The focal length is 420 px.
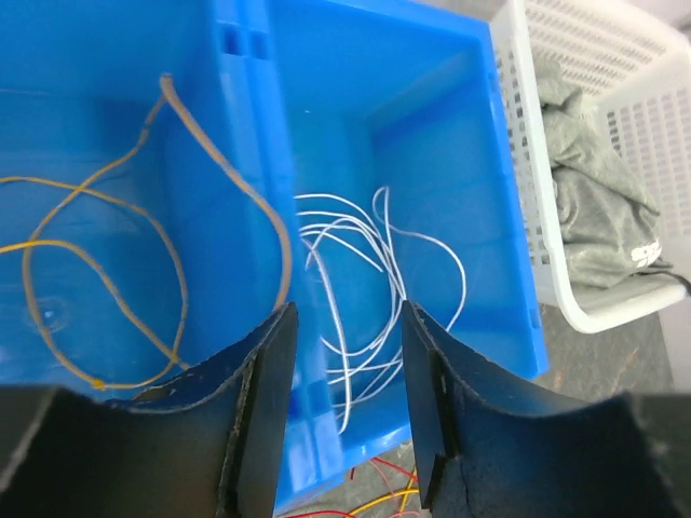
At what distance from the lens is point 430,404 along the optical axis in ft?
0.30

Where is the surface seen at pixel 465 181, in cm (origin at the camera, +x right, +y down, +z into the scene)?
(7.0, -4.8, 25.8)

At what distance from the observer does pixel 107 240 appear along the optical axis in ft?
0.71

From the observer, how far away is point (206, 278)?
0.20 meters

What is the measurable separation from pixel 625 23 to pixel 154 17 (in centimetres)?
41.3

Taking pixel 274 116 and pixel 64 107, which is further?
pixel 64 107

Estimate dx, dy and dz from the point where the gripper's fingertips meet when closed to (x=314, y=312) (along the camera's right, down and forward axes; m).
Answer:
(-0.012, 0.001, 0.009)

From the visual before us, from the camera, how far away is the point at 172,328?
0.751ft

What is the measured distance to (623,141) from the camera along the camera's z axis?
51.3 centimetres

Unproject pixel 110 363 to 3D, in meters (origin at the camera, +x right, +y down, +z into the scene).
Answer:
(-0.122, 0.052, 0.212)

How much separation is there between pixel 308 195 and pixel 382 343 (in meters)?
0.12

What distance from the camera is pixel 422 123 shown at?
27.8 centimetres

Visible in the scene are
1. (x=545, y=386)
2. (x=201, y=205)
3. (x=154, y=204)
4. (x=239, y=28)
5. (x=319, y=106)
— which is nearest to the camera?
(x=239, y=28)

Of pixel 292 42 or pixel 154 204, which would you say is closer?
pixel 292 42

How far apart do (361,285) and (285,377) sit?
182 mm

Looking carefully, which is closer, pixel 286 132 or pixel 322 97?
pixel 286 132

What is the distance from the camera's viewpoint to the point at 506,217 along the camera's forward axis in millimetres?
240

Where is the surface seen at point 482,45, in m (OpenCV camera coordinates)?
(0.073, -0.121, 0.236)

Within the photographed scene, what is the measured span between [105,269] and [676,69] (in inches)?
23.22

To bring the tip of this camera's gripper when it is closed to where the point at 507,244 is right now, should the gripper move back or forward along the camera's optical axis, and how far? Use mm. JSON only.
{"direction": "forward", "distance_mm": 92}

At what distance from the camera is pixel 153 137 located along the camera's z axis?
23.3 centimetres

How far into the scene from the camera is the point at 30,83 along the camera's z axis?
0.629 ft

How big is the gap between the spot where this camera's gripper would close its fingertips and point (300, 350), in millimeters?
23

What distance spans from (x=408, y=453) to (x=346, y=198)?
196mm

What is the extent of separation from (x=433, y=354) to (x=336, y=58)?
18.7 cm

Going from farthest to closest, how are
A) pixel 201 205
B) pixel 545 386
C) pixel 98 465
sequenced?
pixel 545 386 → pixel 201 205 → pixel 98 465

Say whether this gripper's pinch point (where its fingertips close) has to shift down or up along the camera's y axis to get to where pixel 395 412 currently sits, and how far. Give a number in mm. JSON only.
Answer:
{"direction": "down", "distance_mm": 76}
